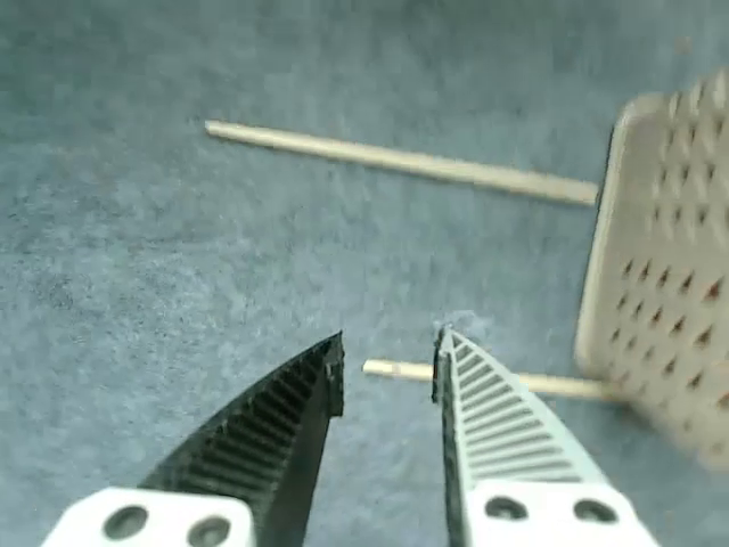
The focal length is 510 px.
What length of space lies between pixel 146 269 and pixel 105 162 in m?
0.059

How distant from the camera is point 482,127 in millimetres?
253

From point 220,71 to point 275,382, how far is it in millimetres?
200

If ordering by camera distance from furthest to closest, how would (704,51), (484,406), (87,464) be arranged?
(87,464), (704,51), (484,406)

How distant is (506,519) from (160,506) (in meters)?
0.049

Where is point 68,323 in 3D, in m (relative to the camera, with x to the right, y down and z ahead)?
(-0.158, 0.027, 0.276)

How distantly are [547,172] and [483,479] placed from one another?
0.668ft

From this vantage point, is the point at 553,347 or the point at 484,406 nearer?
the point at 484,406

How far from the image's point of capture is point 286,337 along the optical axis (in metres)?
0.269

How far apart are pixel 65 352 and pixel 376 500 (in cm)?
18.5

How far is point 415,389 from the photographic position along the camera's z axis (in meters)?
0.266

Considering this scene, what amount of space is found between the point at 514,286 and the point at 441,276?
0.037 meters

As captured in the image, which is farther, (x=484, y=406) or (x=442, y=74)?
(x=442, y=74)

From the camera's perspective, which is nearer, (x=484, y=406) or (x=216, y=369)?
(x=484, y=406)

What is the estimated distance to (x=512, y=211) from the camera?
25.6 centimetres

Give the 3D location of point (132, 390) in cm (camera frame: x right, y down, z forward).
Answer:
(-12.5, 6.3, 27.8)

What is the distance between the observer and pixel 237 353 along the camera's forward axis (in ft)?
0.891

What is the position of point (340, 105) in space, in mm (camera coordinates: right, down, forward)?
(-13, -83, 256)

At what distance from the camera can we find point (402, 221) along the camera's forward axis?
10.21 inches

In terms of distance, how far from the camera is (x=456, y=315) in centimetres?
26.2

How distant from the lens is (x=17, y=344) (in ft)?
0.918

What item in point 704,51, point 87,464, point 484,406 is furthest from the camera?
point 87,464

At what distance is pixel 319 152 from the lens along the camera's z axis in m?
0.259
